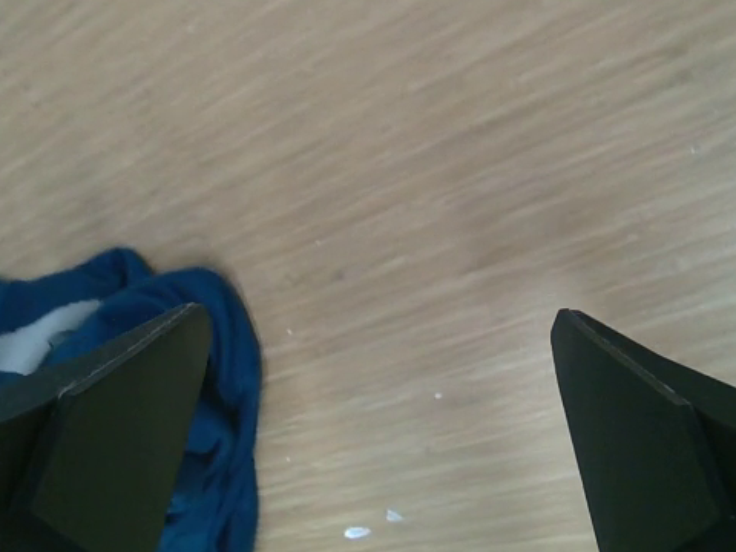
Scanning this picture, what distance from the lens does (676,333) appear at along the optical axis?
0.289 m

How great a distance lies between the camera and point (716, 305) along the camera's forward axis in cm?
28.1

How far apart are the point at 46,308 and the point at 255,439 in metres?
0.156

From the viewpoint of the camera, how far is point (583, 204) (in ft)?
0.990

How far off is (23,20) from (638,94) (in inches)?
17.68

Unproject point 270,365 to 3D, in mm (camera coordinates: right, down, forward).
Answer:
(-62, 57, 389)

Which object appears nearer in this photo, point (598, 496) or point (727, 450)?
point (727, 450)

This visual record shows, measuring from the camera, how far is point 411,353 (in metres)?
0.348

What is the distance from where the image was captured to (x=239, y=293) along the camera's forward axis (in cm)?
39.4

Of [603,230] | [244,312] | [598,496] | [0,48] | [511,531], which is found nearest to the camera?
[598,496]

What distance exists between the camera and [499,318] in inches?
12.81

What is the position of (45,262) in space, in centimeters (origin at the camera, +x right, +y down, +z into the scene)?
(-24.8, -1.0, 46.8)

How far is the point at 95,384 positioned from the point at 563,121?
270mm

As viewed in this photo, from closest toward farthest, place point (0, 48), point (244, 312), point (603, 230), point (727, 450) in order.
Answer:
point (727, 450)
point (603, 230)
point (244, 312)
point (0, 48)

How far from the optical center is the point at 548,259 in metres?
0.312

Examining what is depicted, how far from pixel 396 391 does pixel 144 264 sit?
200mm

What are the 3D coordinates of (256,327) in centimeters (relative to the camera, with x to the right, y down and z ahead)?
(-7.1, 3.3, 39.1)

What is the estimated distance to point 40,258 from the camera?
0.470 m

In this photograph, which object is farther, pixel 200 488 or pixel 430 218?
pixel 200 488

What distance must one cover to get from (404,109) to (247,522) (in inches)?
11.01

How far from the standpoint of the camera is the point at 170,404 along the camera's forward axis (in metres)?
0.127

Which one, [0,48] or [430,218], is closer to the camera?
[430,218]

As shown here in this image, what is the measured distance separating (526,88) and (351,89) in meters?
0.102
